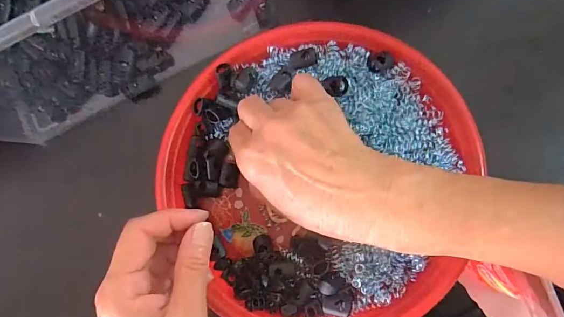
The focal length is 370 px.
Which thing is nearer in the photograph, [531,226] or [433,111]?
[531,226]

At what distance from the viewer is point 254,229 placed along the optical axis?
30.0 cm

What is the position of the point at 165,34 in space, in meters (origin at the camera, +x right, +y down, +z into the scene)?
(-0.102, -0.109, 0.335)

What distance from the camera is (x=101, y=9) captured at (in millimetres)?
326

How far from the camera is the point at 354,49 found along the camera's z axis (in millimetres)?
291

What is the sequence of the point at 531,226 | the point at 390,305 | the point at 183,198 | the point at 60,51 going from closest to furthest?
the point at 531,226
the point at 390,305
the point at 183,198
the point at 60,51

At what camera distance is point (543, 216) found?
196 mm

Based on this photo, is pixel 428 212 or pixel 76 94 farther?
pixel 76 94

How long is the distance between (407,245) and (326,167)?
63 mm

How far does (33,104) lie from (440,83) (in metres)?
0.350

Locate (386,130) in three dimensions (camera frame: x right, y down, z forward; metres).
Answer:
(0.080, -0.021, 0.282)

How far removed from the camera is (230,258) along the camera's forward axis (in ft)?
0.964

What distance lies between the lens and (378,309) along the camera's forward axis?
260 mm

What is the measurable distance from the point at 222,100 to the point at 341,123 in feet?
0.357

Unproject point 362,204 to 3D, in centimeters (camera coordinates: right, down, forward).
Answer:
(4.6, 2.6, 20.9)

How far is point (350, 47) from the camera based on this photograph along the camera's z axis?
0.291 meters

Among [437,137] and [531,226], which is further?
[437,137]

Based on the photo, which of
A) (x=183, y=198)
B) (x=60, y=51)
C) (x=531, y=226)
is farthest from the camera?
(x=60, y=51)

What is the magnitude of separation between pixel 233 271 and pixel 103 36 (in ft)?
0.751

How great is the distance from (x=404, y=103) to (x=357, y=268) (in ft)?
0.428

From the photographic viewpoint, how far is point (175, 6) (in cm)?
33.5

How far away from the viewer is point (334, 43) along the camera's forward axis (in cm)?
29.7

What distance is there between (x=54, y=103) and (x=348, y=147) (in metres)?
0.276
